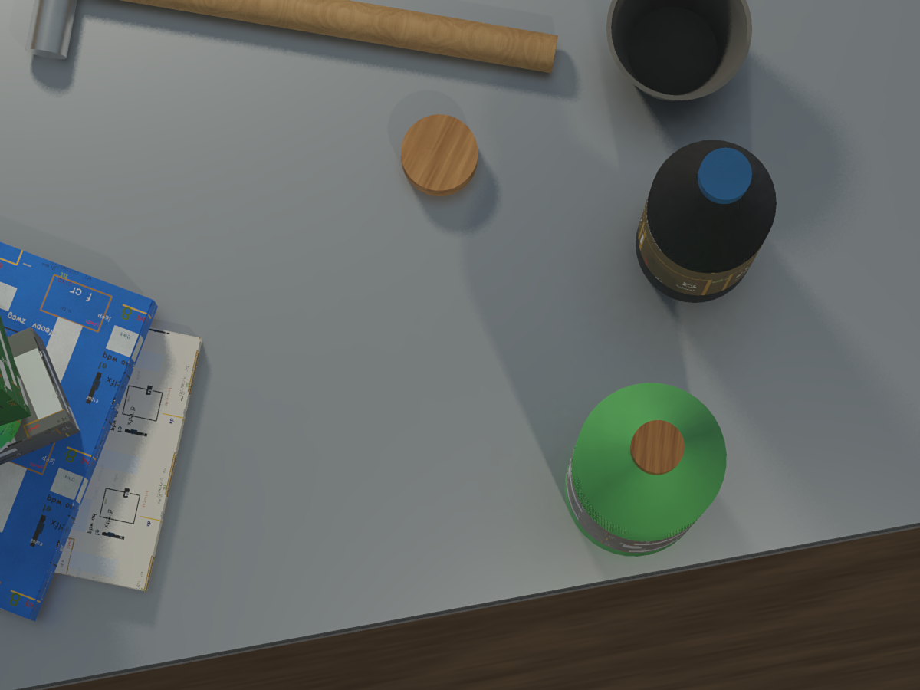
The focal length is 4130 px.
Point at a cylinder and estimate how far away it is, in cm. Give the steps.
Location: (439, 155)
Endpoints: (439, 114), (439, 195)
Span in the image = 195 - 114 = 81 px
True span ≈ 5.2 cm
Depth = focal length · true span / span in the image = 4130 · 5.2 / 81 = 265.1 cm
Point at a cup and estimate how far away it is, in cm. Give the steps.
Location: (679, 44)
Endpoints: (610, 50), (747, 50)
Span in the image = 747 - 610 = 137 px
True span ≈ 8.6 cm
Depth = focal length · true span / span in the image = 4130 · 8.6 / 137 = 259.3 cm
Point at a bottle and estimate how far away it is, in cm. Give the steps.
Location: (704, 220)
Endpoints: (649, 193), (759, 248)
Span in the image = √((759 - 649)² + (248 - 193)²) = 123 px
True span ≈ 7.4 cm
Depth = focal length · true span / span in the image = 4130 · 7.4 / 123 = 248.5 cm
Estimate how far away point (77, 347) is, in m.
2.59
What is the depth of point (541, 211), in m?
2.65
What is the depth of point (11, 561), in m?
2.58
